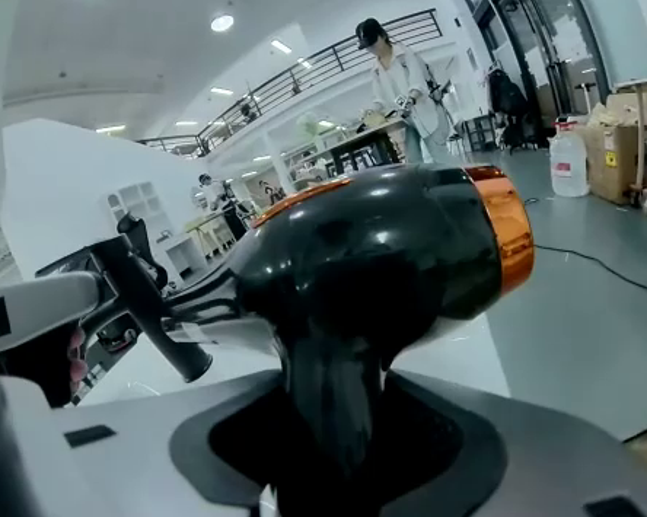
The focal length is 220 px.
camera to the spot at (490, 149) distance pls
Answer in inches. Around 135.8 inches.
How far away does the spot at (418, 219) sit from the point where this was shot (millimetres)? Around 69 millimetres.
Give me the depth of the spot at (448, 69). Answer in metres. Around 3.827 metres.
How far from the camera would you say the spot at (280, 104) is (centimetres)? Around 486.4 centimetres.
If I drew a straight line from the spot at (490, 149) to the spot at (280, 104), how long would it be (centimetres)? Around 508.6 centimetres.
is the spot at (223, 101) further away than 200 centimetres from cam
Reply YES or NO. YES.
